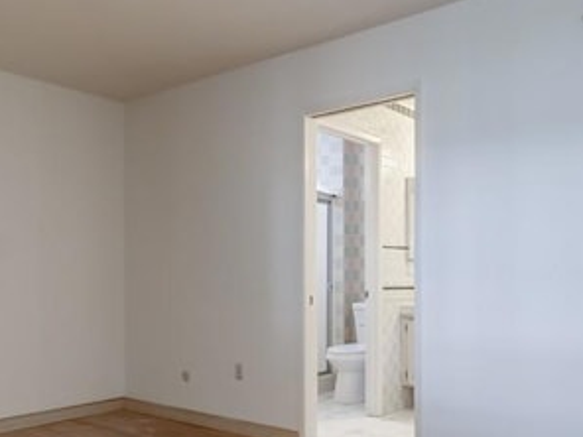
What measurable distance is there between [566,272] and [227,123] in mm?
2641

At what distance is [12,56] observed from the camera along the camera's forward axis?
431 cm

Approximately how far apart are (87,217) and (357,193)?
2.62 meters

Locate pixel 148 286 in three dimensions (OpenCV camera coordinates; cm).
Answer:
(-114, 56, 503)

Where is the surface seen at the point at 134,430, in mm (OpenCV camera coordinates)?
(-1112, 1528, 4395)

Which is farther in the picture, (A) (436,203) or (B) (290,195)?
(B) (290,195)

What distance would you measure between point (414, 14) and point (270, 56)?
3.62 feet

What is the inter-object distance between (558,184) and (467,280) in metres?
0.67

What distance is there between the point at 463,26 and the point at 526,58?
418 mm

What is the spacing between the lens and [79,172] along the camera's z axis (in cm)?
504

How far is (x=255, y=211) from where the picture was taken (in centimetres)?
428

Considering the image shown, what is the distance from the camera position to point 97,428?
4476mm

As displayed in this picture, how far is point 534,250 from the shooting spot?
2917 millimetres

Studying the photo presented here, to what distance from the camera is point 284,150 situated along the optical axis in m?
4.12

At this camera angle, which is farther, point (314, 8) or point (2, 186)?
point (2, 186)

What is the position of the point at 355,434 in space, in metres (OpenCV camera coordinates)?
(0.45, 1.50, 4.11)

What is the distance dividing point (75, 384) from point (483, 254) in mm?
3382

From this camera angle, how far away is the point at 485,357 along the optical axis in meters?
3.05

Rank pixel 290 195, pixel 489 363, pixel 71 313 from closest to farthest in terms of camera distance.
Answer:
pixel 489 363
pixel 290 195
pixel 71 313

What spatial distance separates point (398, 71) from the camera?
3.53m

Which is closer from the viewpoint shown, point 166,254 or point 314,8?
point 314,8

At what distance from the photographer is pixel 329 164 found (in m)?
6.25

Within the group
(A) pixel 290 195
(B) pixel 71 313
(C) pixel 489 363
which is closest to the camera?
(C) pixel 489 363
